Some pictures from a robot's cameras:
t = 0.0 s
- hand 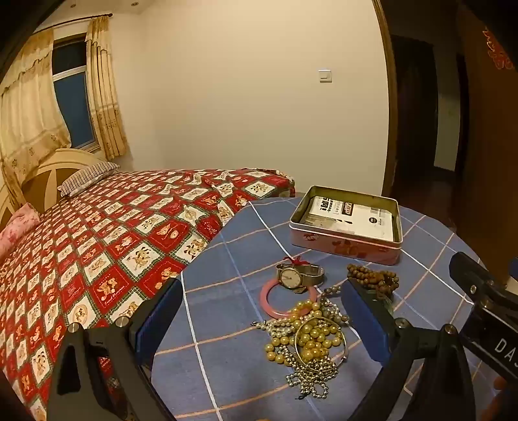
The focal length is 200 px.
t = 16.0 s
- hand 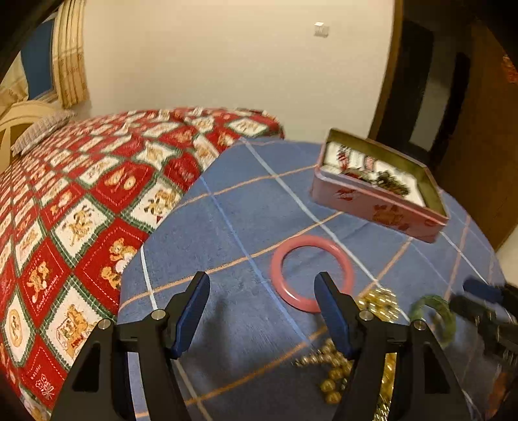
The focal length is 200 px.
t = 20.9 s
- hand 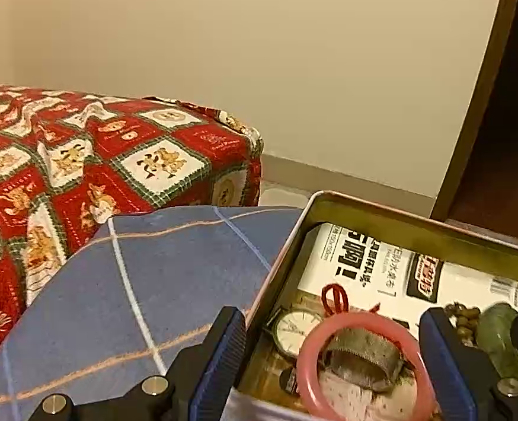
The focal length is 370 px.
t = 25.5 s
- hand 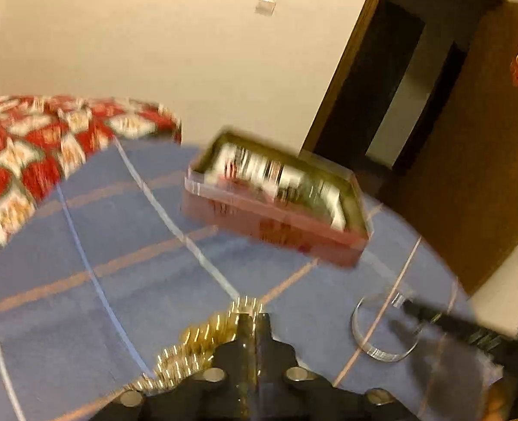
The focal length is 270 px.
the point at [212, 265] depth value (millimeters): 223
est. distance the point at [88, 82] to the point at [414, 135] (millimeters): 3287
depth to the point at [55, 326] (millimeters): 123
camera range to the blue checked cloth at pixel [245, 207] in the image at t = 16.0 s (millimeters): 216
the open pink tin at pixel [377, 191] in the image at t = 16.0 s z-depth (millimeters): 196
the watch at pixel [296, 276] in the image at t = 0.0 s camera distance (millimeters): 266
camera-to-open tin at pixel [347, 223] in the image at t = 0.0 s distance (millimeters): 383
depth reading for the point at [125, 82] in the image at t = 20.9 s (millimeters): 1513
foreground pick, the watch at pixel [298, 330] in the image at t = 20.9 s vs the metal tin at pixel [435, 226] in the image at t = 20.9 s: watch
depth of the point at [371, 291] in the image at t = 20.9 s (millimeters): 227
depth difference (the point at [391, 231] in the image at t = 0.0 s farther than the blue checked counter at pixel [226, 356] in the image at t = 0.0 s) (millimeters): 143
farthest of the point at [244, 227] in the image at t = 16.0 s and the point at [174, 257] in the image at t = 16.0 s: point at [244, 227] in the image at t = 16.0 s
